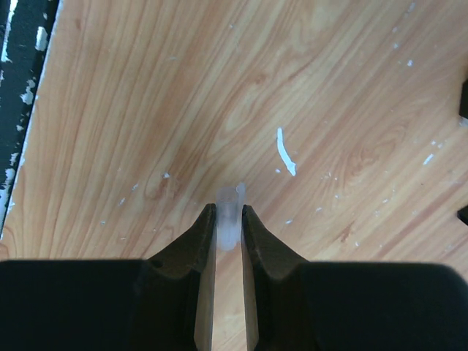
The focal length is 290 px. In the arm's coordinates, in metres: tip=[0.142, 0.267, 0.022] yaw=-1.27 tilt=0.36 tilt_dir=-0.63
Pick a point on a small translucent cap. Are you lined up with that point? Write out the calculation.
Small translucent cap: pixel (229, 197)
Where the gripper would land: (219, 211)
Offset right in the picture ≈ 0.006 m
Offset up in the picture ≈ 0.006 m
Picture right, in the arm's axes = (cos(yaw), sin(yaw)) = (cos(-1.27), sin(-1.27)) = (0.296, -0.955)
Picture up, in the arm's axes = (-sin(yaw), cos(yaw)) = (0.955, 0.296)
Move = offset right × picture right + offset up × picture up = 0.006 × (0.296, -0.955) + 0.006 × (0.955, 0.296) = (0.008, -0.004) m
Goal = tip + move = (0.142, 0.267) + (0.008, -0.004) = (0.150, 0.263) m
Distance to move = √(0.008² + (-0.004)²) = 0.009 m
Lined up (within 0.02 m)? 0.009 < 0.02, so yes
